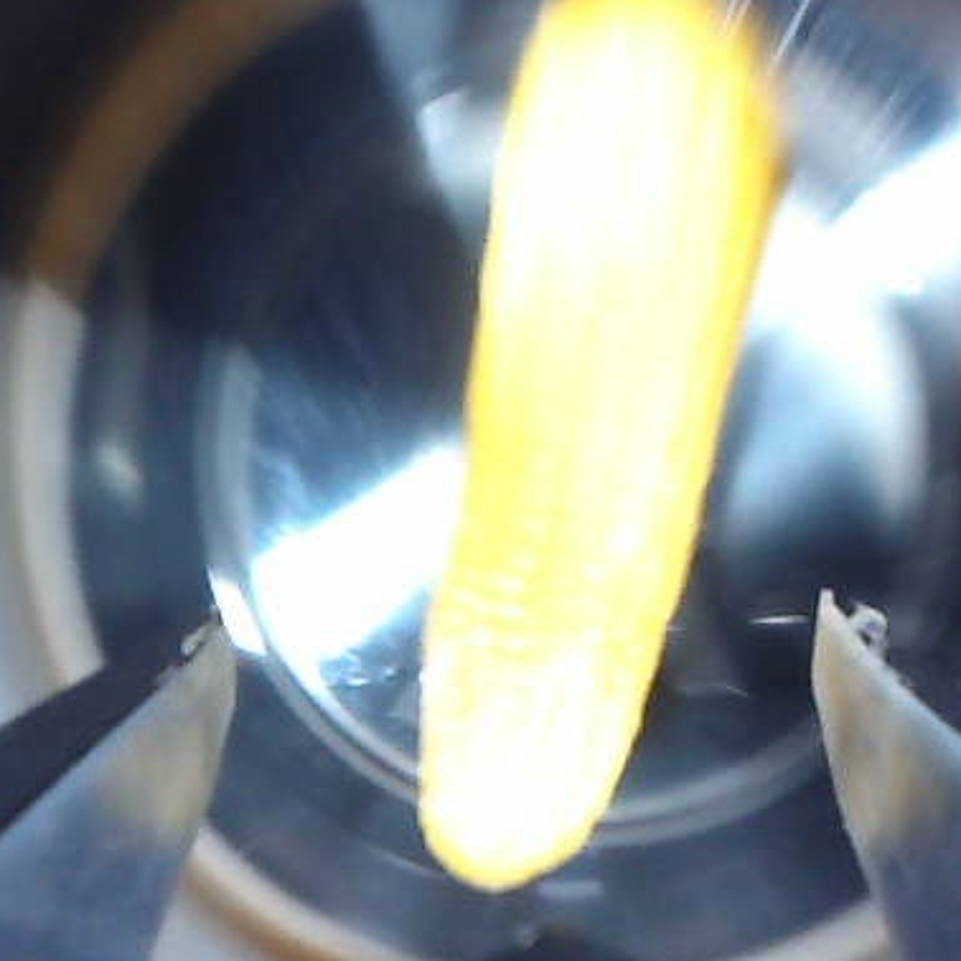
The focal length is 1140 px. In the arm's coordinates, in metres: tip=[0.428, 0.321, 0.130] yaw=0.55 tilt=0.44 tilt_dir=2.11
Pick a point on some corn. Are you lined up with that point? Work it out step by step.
Corn: at (603, 397)
Going straight down, the gripper lands at: (540, 609)
Error right in the picture ≈ 0.009 m
Error up in the picture ≈ 0.031 m
Picture right, in the arm's axes = (cos(yaw), sin(yaw)) = (cos(0.55), sin(0.55)) = (0.853, 0.523)
Picture up, in the arm's axes = (-sin(yaw), cos(yaw)) = (-0.523, 0.853)
Move = error right × picture right + error up × picture up = 0.009 × (0.853, 0.523) + 0.031 × (-0.523, 0.853) = (-0.009, 0.031) m
Goal = tip + move = (0.428, 0.321) + (-0.009, 0.031) = (0.419, 0.352) m
Length of the move = √((-0.009)² + 0.031²) = 0.032 m
Lined up (within 0.02 m)? 0.032 ≥ 0.02, so no
